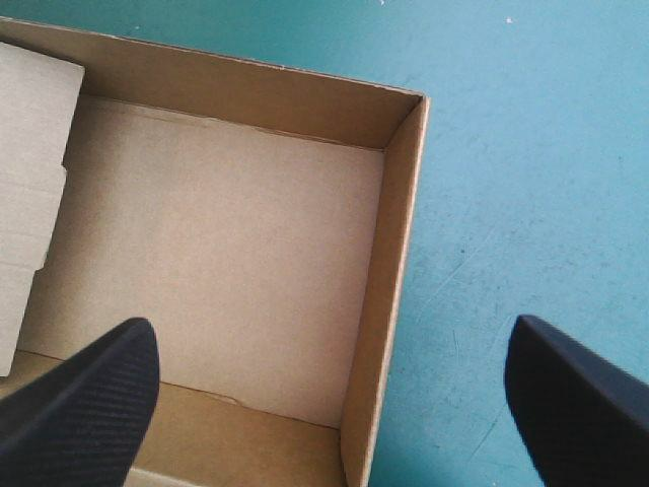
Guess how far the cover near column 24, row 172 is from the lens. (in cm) Looks like 27.1 centimetres.
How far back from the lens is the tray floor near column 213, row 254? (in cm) 33.2 centimetres, roughly.
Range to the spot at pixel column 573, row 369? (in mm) That's 93 millimetres.
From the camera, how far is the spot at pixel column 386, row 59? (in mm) Its depth is about 343 millimetres.
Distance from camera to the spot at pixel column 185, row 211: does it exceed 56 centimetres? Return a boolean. false
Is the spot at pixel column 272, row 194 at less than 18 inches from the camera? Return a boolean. true
